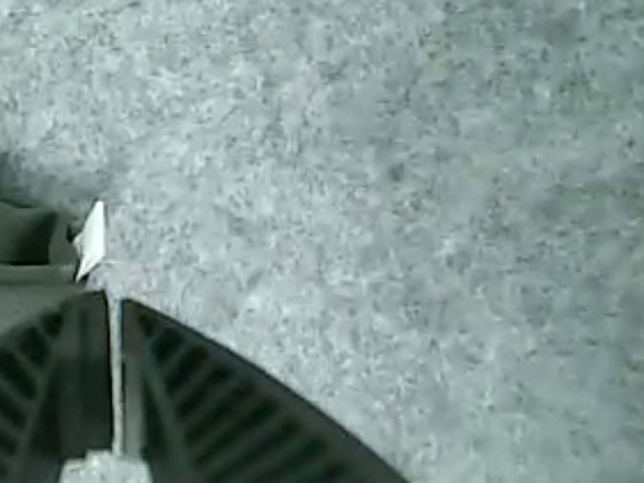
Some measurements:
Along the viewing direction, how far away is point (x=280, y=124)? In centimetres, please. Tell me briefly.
The camera sees point (x=280, y=124) at a depth of 22.5 centimetres.
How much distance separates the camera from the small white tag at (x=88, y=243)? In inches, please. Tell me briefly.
From the viewpoint of this photo, the small white tag at (x=88, y=243) is 9.0 inches away.
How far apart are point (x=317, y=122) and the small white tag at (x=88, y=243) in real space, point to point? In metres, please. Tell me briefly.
The real-world distance between point (x=317, y=122) and the small white tag at (x=88, y=243) is approximately 0.058 metres.
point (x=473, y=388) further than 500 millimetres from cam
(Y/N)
N
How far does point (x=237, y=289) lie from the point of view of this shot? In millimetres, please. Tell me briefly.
Point (x=237, y=289) appears at a camera distance of 236 millimetres.
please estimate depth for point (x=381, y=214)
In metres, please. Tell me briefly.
The z-distance from the camera to point (x=381, y=214) is 0.233 metres.
